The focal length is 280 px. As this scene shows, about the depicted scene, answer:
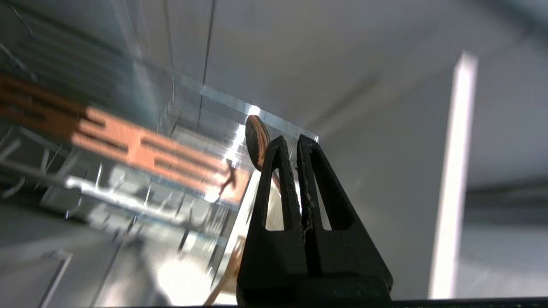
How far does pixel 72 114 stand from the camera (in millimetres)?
318

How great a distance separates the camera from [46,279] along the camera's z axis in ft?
1.26

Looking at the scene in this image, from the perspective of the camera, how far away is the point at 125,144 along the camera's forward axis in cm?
33.1

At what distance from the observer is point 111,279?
0.79 m

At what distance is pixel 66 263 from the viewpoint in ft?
1.44

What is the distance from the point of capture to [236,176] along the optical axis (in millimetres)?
348
